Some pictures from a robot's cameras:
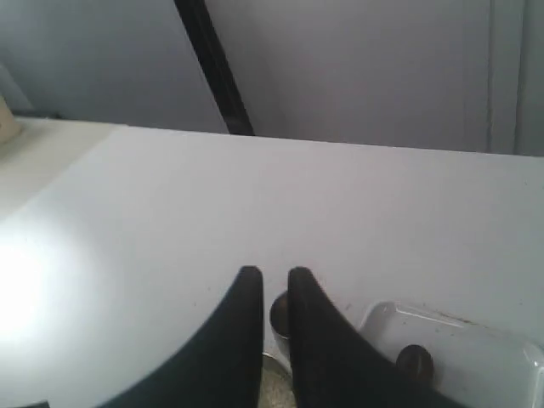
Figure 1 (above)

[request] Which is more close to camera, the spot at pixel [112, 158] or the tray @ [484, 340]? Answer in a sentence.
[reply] The tray @ [484, 340] is the nearer one.
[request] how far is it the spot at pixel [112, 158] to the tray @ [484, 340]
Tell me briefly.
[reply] Estimated: 103.2 centimetres.
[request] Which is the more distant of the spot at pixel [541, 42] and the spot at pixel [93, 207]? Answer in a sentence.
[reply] The spot at pixel [93, 207] is the more distant one.
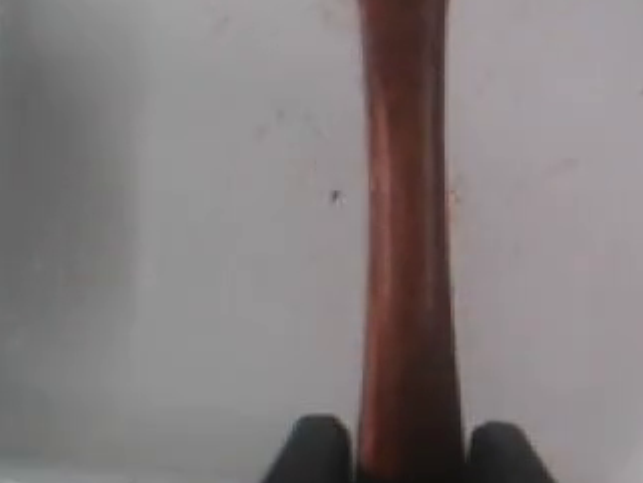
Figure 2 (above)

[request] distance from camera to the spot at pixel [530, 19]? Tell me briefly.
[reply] Somewhere near 23.9 centimetres.
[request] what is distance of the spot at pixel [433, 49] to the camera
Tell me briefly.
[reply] Roughly 10.5 centimetres from the viewpoint.
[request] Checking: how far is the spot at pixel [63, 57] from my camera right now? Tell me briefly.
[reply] 24.6 centimetres or so.
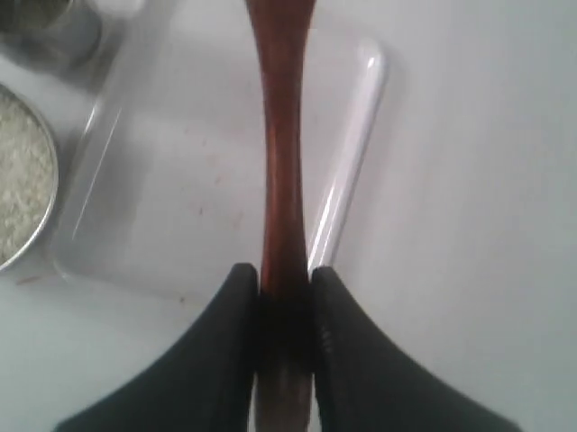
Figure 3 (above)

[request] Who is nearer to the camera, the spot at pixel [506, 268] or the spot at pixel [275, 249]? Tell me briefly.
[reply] Looks like the spot at pixel [275, 249].
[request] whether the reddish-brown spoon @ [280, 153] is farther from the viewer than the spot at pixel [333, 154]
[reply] no
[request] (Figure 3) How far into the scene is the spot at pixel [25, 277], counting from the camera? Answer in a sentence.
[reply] Its depth is about 31.9 centimetres.
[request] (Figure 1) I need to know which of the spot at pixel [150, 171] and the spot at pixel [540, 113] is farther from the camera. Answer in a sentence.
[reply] The spot at pixel [150, 171] lies farther out.
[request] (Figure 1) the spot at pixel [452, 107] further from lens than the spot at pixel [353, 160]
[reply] yes
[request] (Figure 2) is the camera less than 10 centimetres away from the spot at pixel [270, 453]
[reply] no
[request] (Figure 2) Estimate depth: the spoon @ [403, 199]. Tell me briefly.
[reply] About 10.4 centimetres from the camera.
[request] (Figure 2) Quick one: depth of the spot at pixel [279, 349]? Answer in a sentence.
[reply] Its depth is about 24.5 centimetres.
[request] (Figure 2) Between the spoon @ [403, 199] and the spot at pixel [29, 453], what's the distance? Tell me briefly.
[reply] Estimated: 17.6 centimetres.
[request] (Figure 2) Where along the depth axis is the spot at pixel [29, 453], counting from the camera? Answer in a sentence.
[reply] It's 25.0 centimetres away.
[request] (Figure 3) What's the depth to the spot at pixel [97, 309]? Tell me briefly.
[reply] About 32.3 centimetres from the camera.
